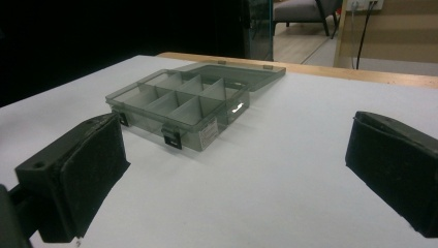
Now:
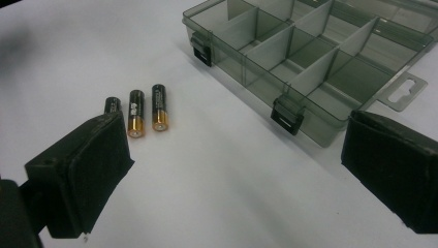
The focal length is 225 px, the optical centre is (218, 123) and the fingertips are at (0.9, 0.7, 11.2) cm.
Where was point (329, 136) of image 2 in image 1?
[199, 143]
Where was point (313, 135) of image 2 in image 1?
[192, 146]
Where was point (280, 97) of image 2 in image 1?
[163, 125]
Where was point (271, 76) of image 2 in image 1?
[156, 116]
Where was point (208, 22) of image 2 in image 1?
[124, 99]
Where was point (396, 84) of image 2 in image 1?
[228, 105]
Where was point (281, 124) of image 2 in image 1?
[172, 145]
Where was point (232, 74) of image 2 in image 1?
[143, 127]
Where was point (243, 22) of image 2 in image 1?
[147, 95]
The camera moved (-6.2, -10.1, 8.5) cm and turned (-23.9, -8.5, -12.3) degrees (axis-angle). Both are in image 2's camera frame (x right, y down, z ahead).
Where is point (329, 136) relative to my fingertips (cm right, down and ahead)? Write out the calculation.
Same point in image 1: (199, 143)
Lens distortion: small
Corrected for the turn = (199, 143) rotated by (23.9, 8.5, 12.3) degrees = (239, 46)
Disparity in x = 239 - 329 = -90 px
Pixels from centre = 239 - 218 = 21 px
Depth = (focal length × move right - pixels from centre × move ahead) / disparity = (225 × (-6.2) - 21 × 8.5) / (-90) = (-1395 - 178.5) / (-90) = -1573.5 / (-90) = 17.5 cm
Right of the camera = (x - centre x) × depth / focal length = (329 - 218) × 17.5 / 225 = 8.6 cm
Down from the camera = (y - centre y) × depth / focal length = (136 - 123) × 17.5 / 225 = 1.0 cm
From the fingertips = (right, down, depth) - fingertips = (8.6, 1.0, 17.5) - (0.9, 0.7, 11.2) = (7.7, 0.3, 6.3) cm
Between the fingers? no
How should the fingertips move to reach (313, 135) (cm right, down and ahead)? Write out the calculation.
Same point in image 1: (192, 146)
Lens distortion: small
Corrected for the turn = (192, 146) rotated by (23.9, 8.5, 12.3) degrees = (231, 48)
Disparity in y = 48 - 135 = -87 px
Pixels from centre = 48 - 123 = -75 px
Depth = (focal length × move down - pixels from centre × move ahead) / disparity = (225 × (-10.1) - (-75) × 8.5) / (-87) = (-2272.5 - (-637.5)) / (-87) = -1635 / (-87) = 18.8 cm
Right of the camera = (x - centre x) × depth / focal length = (313 - 218) × 18.8 / 225 = 7.9 cm
Down from the camera = (y - centre y) × depth / focal length = (135 - 123) × 18.8 / 225 = 1.0 cm
From the fingertips = (right, down, depth) - fingertips = (7.9, 1.0, 18.8) - (0.9, 0.7, 11.2) = (7.0, 0.3, 7.6) cm
Between the fingers? no
